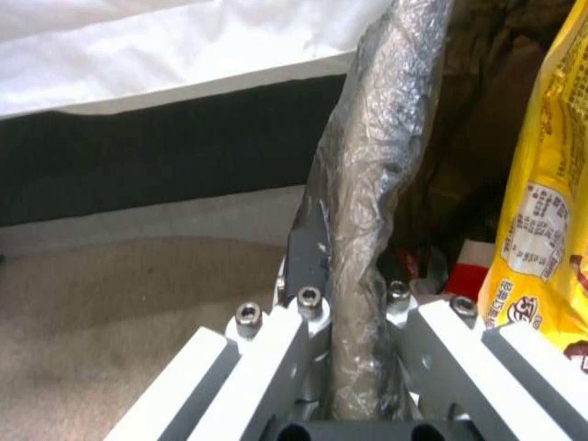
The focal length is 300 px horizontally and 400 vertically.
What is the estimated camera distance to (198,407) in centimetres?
6.6

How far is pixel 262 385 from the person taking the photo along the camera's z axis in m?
0.064

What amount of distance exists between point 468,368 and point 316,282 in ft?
0.158

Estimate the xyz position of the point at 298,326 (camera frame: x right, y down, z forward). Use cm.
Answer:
(0.1, 2.0, 7.7)

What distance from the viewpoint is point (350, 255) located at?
8.6cm

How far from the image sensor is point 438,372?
73mm

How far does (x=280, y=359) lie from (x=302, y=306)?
2.1 centimetres

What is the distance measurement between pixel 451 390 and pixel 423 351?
0.034 feet

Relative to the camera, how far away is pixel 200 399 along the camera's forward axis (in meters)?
0.066

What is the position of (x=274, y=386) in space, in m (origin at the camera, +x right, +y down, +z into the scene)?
(-0.004, 0.028, 0.067)

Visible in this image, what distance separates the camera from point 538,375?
0.064 meters

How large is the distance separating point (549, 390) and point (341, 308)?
0.154 feet

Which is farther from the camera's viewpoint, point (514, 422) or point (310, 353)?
point (310, 353)

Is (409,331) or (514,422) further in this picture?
(409,331)

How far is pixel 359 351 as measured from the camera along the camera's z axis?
83 mm

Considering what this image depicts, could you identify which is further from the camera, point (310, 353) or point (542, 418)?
point (310, 353)

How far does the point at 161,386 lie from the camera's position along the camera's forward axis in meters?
0.066

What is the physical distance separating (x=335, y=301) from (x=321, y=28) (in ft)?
0.618

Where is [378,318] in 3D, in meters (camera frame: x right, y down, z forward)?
(0.025, 0.021, 0.085)

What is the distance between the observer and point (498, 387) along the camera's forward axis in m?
0.060

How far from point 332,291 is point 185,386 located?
0.044m
